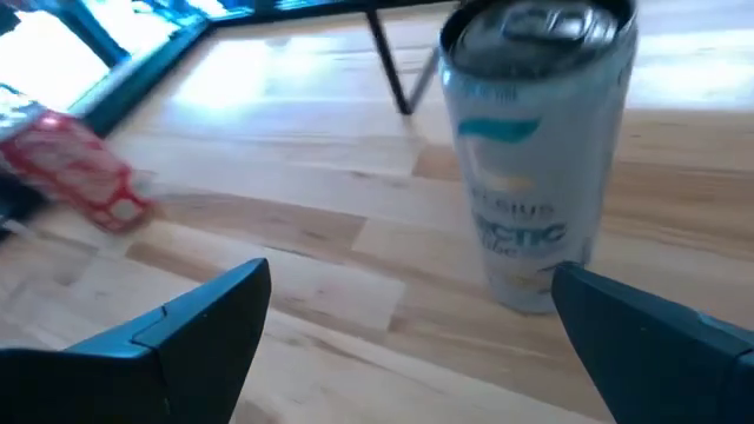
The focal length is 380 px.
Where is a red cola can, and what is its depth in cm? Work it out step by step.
Position in the image: (55, 154)
Edges: (46, 194), (86, 127)
Size in pixels = sqrt((86 - 46)^2 + (194 - 127)^2) = 78 px
True size ≈ 7.0 cm
Depth = focal length * true size / size in pixels = 380 * 7.0 / 78 = 34.1 cm
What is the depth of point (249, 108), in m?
0.458
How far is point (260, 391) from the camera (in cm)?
23.8
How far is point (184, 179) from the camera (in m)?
0.410
